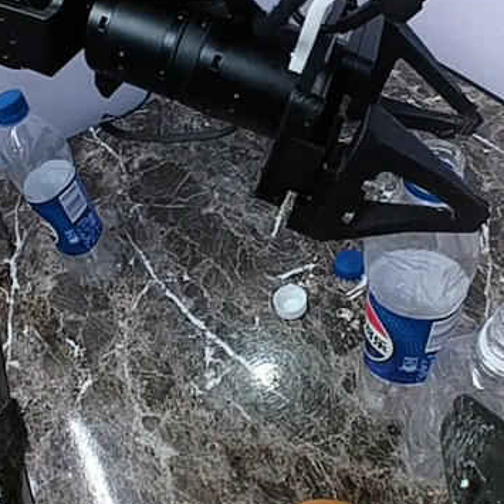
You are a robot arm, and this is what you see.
- Suppose the frame gets spun around a half turn. Would the white cap seen at [291, 300] then be to the right or left of the blue cap seen at [10, 108]?
- Left
- A guess about which side of the white cap seen at [291, 300] the labelled bottle seen at [36, 154] is on turned out incorrect. Which side was guessed, left or right?
- Right
- If the items were numbered upward starting from the bottom of the picture, which of the white cap seen at [291, 300] or the blue cap seen at [10, 108] gets the smaller number?
- The white cap
